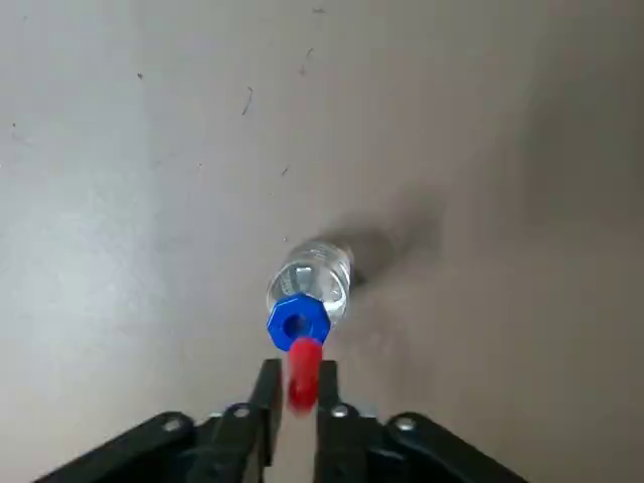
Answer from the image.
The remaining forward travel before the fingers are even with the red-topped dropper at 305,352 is 1 centimetre.
